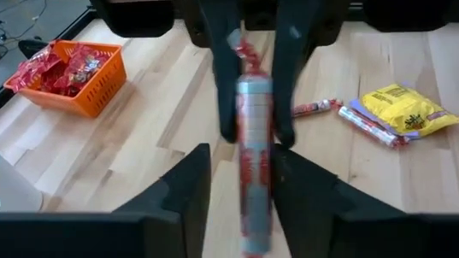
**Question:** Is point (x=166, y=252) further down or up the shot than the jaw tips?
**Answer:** down

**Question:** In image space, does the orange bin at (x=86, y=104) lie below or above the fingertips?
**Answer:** above

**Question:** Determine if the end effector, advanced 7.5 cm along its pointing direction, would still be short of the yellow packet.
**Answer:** yes

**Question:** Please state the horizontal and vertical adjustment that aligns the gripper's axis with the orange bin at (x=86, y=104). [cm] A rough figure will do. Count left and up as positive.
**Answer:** [19, -7]

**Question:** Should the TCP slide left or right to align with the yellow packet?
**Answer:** right

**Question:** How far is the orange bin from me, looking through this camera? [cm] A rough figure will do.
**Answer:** 38

